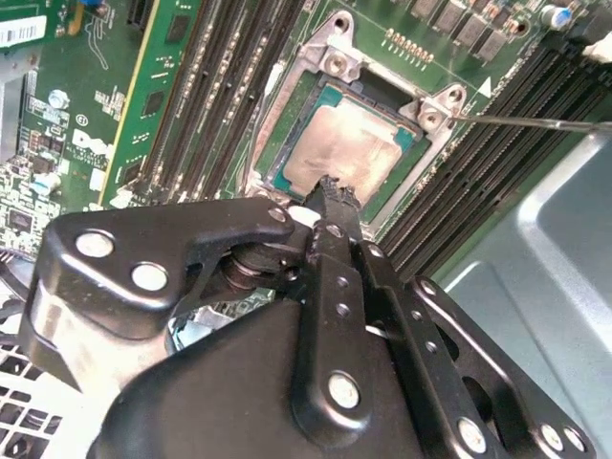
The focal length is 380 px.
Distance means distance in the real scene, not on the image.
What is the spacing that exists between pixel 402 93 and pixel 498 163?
59mm

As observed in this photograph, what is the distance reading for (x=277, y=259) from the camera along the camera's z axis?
109 millimetres

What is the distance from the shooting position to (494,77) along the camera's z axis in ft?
0.51

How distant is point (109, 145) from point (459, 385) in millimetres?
172

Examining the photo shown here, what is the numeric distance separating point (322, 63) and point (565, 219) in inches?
4.94

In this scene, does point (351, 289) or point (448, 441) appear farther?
point (351, 289)

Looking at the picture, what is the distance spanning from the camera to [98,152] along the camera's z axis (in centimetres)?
17.7

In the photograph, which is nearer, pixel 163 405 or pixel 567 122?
pixel 163 405

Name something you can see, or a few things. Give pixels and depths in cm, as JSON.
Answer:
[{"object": "cpu", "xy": [344, 148], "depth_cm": 16.4}, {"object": "thin lever", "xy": [535, 121], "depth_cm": 11.9}]

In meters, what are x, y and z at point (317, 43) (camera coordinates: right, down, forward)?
(0.005, -0.072, 0.147)

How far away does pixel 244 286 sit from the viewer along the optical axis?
10.8 centimetres

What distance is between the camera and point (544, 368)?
14.4cm

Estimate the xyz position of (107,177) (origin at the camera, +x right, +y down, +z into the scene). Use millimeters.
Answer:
(-76, -19, 145)

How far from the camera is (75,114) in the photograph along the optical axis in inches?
6.56

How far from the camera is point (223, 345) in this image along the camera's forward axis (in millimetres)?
65

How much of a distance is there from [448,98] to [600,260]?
87 millimetres

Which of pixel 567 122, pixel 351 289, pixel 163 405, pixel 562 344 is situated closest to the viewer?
pixel 163 405

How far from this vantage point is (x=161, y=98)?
0.489ft
